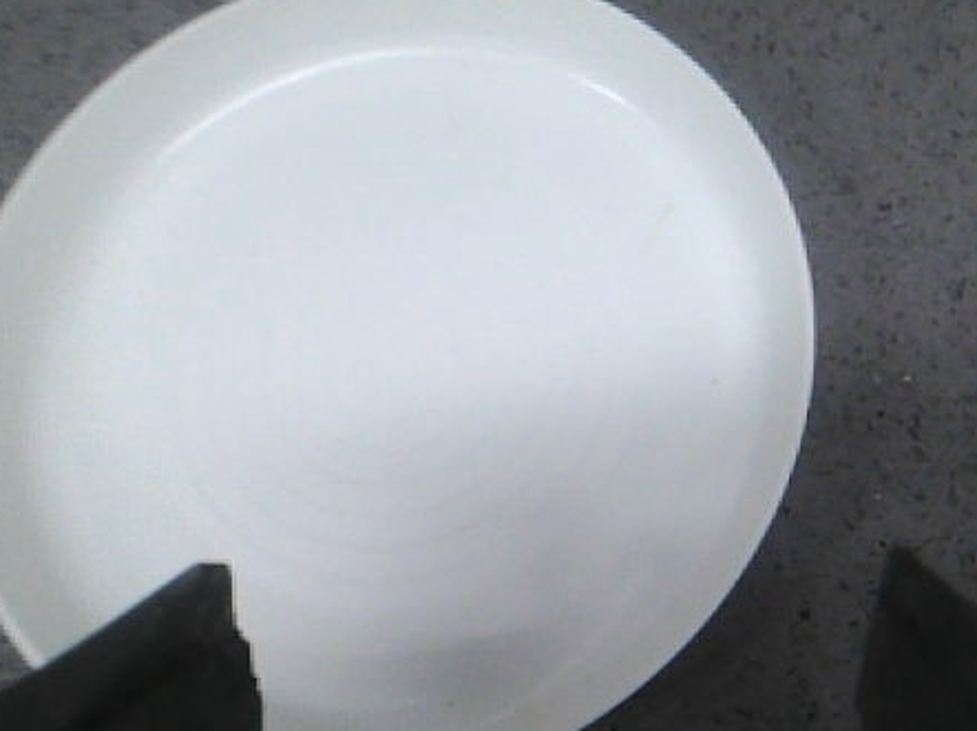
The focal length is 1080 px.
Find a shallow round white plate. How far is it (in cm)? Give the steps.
Pixel: (381, 361)
Edges: (25, 170), (743, 570)
Apparent span = √((743 − 25)² + (570 − 170)²) = 822 px
True span ≈ 17.8 cm
Depth = focal length × true span / apparent span = 1080 × 17.8 / 822 = 23.4 cm
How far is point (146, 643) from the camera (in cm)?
8.7
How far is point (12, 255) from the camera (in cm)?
23.9
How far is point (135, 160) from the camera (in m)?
0.253
